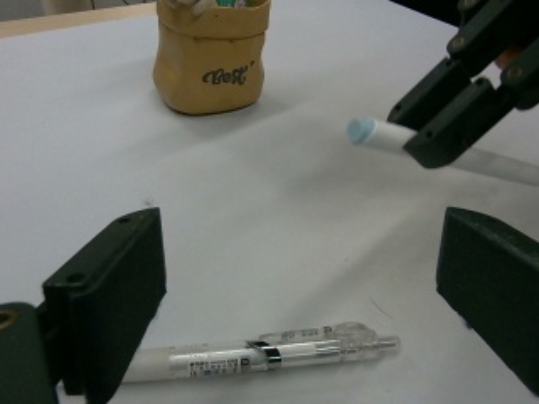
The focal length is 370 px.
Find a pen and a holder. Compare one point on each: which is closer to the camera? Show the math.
Pen: pixel (261, 356), depth ≈ 14.5 cm
Holder: pixel (211, 56), depth ≈ 24.4 cm
Depths: 14.5 < 24.4
Closer: pen
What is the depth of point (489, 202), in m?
0.245
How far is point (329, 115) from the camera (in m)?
0.302
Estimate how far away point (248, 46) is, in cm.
25.2
